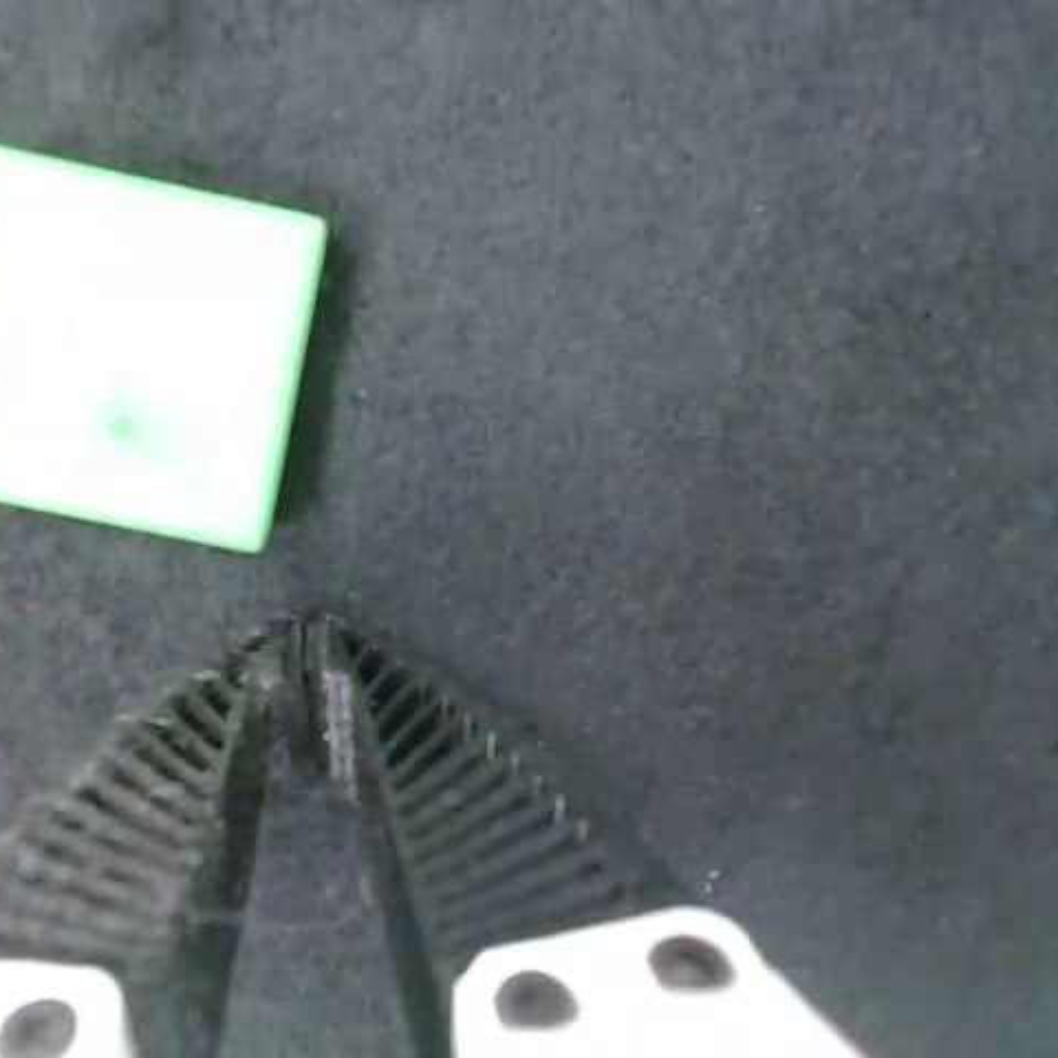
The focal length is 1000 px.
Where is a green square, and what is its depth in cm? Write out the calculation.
Pixel: (131, 349)
Endpoints: (84, 518), (153, 181)
Size in the image = sqrt((153 - 84)^2 + (518 - 181)^2) = 344 px
Real size ≈ 3.5 cm
Distance = focal length * real size / size in the image = 1000 * 3.5 / 344 = 10.2 cm
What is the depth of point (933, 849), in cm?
12.8
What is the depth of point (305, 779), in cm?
12.4
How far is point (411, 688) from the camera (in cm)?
10.8
